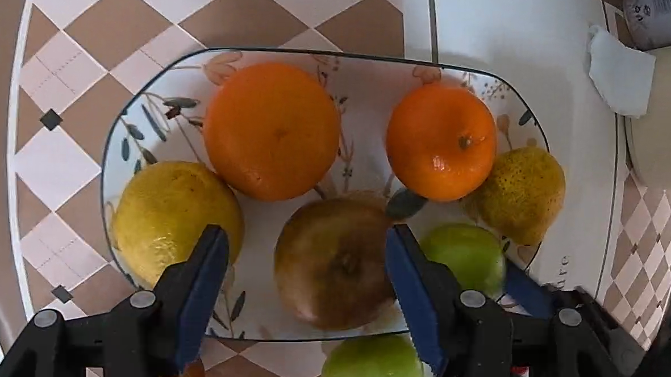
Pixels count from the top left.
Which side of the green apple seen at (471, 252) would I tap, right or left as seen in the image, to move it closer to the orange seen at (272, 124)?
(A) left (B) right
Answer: B
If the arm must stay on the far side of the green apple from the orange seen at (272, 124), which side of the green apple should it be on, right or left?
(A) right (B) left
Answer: A
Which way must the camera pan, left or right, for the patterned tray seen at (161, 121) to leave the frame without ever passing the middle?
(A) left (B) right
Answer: B
